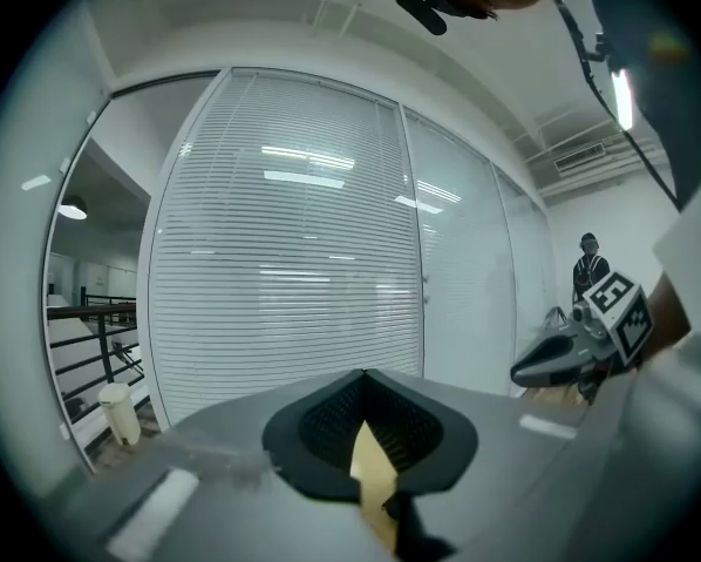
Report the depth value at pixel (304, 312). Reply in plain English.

I'd say 61.1 cm.

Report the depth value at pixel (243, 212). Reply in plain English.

I'd say 54.9 cm.

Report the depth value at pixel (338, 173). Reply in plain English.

I'd say 68.4 cm.

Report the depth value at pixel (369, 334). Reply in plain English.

I'd say 69.4 cm.

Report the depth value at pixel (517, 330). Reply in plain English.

I'd say 123.3 cm.

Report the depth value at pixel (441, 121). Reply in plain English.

I'd say 97.5 cm.

